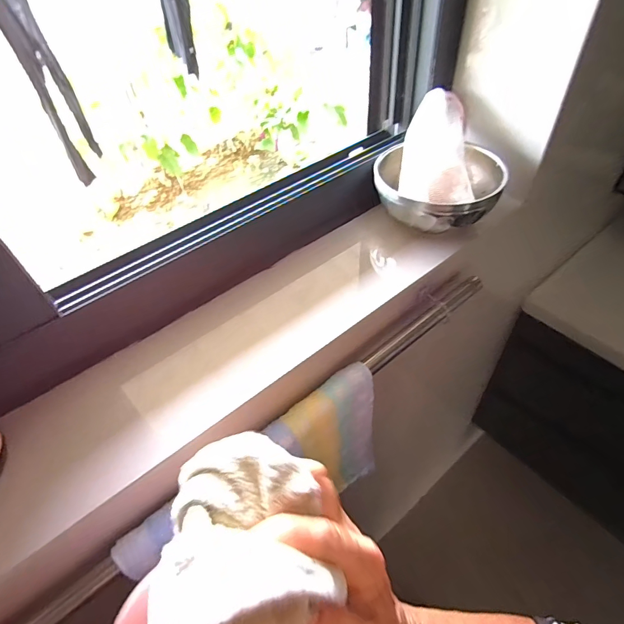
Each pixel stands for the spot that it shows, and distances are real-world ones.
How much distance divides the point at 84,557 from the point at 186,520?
0.149 metres

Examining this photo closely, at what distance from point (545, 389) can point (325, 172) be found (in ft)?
2.230

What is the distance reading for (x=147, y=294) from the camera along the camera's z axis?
40.7cm

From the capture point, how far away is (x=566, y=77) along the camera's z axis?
384mm

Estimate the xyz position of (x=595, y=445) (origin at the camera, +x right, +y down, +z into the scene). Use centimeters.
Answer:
(56.0, 26.3, 80.8)

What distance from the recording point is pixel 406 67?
486 millimetres

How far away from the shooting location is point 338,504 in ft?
0.817

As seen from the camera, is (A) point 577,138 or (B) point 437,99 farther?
(A) point 577,138

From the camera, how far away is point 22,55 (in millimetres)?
1658

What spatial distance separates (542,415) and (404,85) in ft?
2.402

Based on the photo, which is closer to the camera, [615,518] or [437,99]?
[437,99]

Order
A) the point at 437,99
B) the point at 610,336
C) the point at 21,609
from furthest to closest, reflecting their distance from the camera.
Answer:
the point at 610,336, the point at 437,99, the point at 21,609

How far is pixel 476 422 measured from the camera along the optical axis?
103.4 centimetres

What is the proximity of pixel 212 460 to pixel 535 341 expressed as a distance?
0.758 meters

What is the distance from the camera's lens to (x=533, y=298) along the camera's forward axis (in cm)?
69.2

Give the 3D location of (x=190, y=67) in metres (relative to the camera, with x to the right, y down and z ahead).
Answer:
(-0.600, -1.209, 2.022)

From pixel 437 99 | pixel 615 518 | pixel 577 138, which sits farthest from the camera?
pixel 615 518

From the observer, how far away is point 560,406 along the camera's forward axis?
830mm

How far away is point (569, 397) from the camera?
2.644 ft

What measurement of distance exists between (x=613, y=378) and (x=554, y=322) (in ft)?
0.490

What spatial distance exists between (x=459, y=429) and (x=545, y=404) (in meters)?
0.253

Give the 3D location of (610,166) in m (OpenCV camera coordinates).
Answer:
(0.489, -0.239, 0.669)

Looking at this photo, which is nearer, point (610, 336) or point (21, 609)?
point (21, 609)
